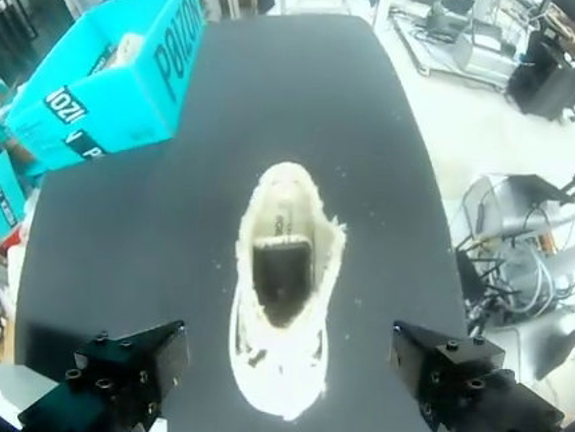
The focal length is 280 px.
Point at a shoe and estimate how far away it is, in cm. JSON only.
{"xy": [282, 286], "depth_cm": 24.5}
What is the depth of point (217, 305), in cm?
30.5
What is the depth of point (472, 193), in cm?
93.6
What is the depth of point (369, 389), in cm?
26.3
